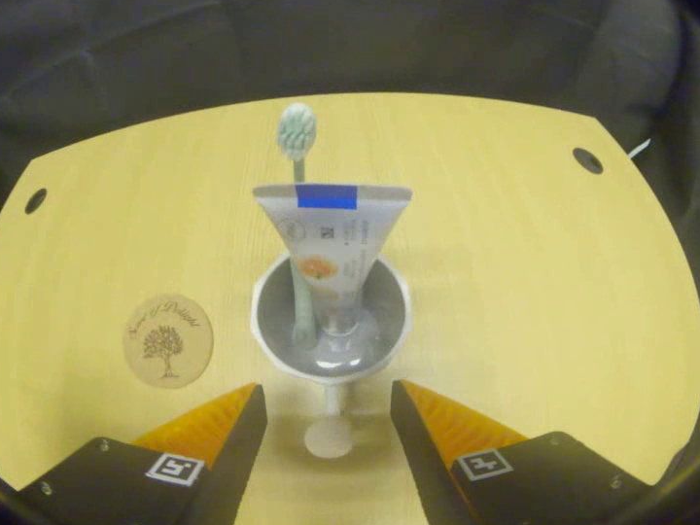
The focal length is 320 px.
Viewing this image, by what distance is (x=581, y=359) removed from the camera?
214 millimetres

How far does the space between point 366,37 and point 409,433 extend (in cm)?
51.4

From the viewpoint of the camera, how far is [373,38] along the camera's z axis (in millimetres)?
346

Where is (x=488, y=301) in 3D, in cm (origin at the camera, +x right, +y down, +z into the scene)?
(11.6, 3.7, 24.0)

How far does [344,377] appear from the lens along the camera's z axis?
0.128m

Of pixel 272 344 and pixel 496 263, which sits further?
pixel 496 263

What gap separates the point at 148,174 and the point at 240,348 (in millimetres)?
257

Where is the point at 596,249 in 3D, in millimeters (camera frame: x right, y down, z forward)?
(272, -14, 262)

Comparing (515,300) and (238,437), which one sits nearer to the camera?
(238,437)

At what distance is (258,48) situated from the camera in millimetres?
351

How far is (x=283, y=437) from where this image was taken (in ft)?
0.617

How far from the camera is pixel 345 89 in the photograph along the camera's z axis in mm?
432

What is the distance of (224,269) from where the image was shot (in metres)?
0.246

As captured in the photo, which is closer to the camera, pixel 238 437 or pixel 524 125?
pixel 238 437

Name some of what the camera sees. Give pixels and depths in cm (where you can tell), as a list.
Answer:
- round brown coaster (168, 340): 21.1 cm
- white cup (329, 361)
- toothpaste tube (331, 236): 9.7 cm
- wooden desktop (533, 285): 24.7 cm
- pale green toothbrush (297, 134): 9.7 cm

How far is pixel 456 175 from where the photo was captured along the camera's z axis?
0.989 ft

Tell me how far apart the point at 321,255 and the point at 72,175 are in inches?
18.16

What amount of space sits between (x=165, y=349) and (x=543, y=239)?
361 millimetres
